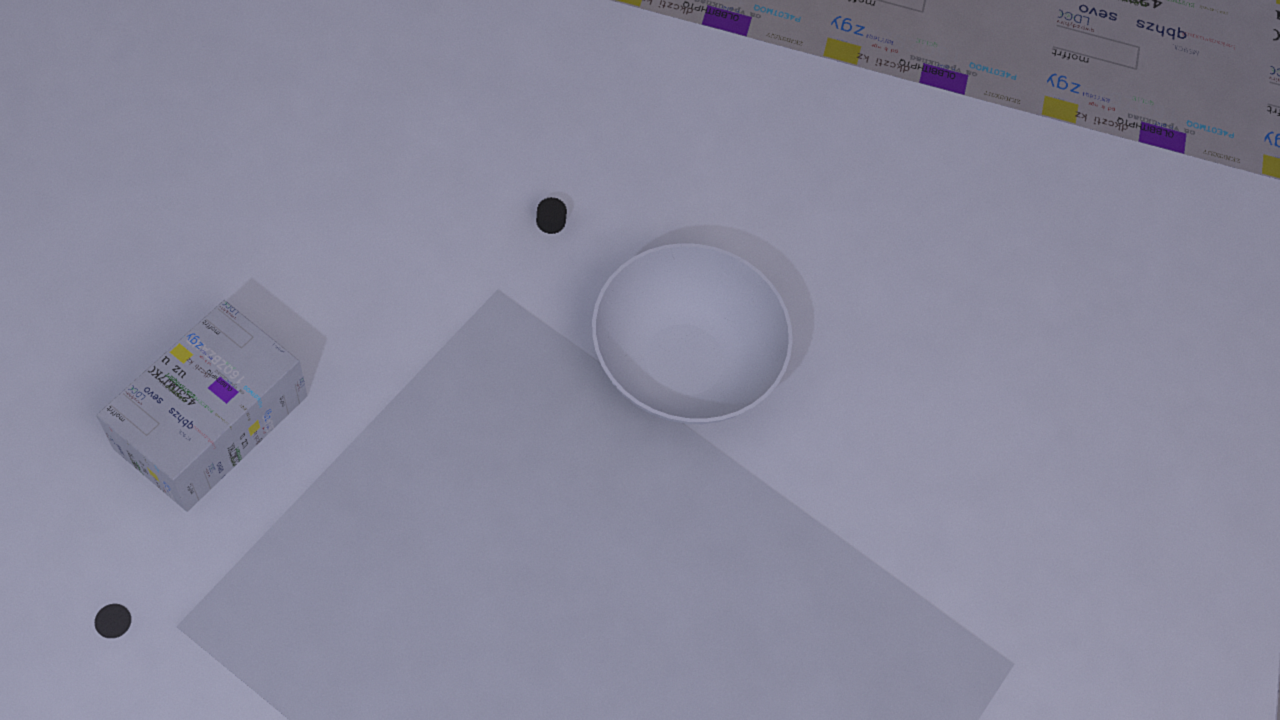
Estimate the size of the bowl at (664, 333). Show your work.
Real size ≈ 15.5 cm
Edge pixels: (592, 333), (791, 333)
Size in the image = 791 - 592 = 199 px
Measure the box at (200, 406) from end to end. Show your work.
Real size ≈ 13.4 cm
Edge pixels: (136, 468), (271, 338)
Size in the image = √((271 - 136)² + (468 - 338)²) = 187 px
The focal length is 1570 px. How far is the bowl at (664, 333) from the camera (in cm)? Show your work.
Distance from the camera = focal length · real size / size in the image = 1570 · 15.5 / 199 = 122.3 cm
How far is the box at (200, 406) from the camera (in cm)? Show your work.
Distance from the camera = focal length · real size / size in the image = 1570 · 13.4 / 187 = 112.5 cm
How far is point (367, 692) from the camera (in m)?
1.112
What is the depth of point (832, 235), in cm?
132.5
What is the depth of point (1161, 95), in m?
2.537
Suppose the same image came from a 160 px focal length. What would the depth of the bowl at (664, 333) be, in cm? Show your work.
Distance from the camera = focal length · real size / size in the image = 160 · 15.5 / 199 = 12.5 cm
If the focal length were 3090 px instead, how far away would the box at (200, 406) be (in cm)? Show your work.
Distance from the camera = focal length · real size / size in the image = 3090 · 13.4 / 187 = 221.4 cm
